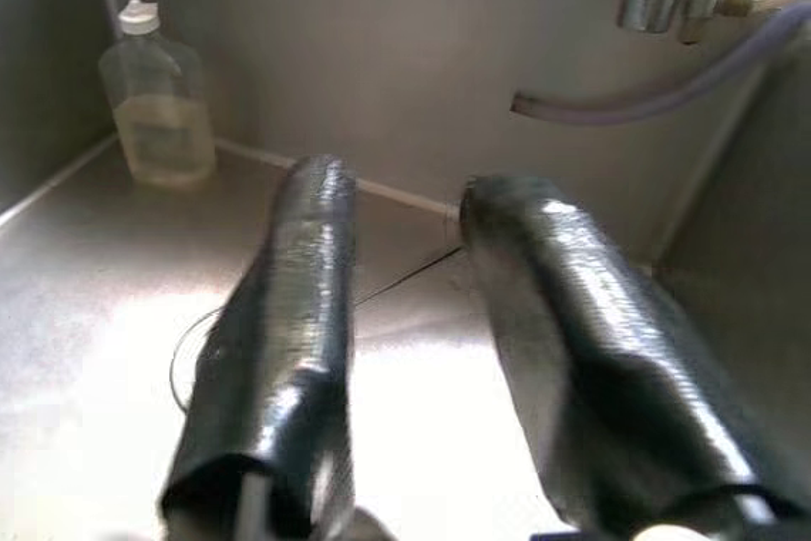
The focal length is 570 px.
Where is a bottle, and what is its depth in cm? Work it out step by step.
Location: (151, 74)
Endpoints: (131, 0), (184, 186)
Apparent span = sqrt((184 - 131)^2 + (186 - 0)^2) = 193 px
Actual span ≈ 16.6 cm
Depth = focal length * actual span / apparent span = 570 * 16.6 / 193 = 49.0 cm
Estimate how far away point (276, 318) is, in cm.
6.1
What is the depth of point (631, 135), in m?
0.399
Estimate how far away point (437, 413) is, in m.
0.371
